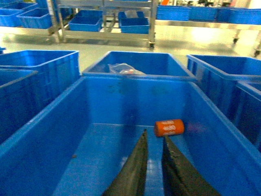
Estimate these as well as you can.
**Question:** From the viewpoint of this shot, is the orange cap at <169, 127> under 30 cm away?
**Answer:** no

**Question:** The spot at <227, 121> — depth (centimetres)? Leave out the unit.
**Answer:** 27.5

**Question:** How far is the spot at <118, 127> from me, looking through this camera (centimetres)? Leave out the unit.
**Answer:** 51.6

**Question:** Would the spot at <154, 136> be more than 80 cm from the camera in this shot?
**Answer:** no

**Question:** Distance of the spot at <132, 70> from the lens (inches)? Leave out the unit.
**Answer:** 27.0

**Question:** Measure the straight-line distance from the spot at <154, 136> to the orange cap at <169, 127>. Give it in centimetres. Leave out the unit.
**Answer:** 5.3

